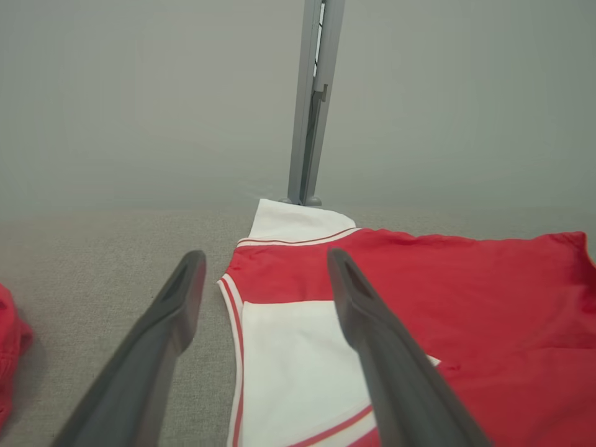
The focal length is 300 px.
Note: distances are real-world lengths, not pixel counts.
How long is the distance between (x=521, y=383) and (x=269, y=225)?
27.2 centimetres

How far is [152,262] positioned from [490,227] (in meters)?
0.452

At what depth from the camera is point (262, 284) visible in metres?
0.279

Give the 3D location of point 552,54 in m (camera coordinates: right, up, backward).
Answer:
(0.537, 0.357, -0.679)

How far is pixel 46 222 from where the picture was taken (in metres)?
0.383

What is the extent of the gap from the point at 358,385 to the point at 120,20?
670 millimetres

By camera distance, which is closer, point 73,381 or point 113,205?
point 73,381

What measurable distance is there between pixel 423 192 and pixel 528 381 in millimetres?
645

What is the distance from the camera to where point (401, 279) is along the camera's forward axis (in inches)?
12.41

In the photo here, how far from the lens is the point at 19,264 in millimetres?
295

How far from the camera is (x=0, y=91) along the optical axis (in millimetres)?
535

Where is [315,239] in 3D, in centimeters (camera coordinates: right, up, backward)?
(1.9, -2.0, -36.3)

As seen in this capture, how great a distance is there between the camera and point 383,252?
35.2 cm

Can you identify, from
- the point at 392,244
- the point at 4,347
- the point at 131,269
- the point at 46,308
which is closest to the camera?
the point at 4,347

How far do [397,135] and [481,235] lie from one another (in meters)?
0.372

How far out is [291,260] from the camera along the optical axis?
32.1cm

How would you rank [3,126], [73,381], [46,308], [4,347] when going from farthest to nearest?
[3,126] → [46,308] → [73,381] → [4,347]

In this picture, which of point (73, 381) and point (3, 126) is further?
point (3, 126)

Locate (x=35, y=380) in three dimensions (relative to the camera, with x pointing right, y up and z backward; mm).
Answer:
(-186, -112, -191)

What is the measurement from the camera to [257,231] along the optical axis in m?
0.369

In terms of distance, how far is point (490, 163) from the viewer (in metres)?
0.798

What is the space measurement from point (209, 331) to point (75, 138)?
0.602 meters
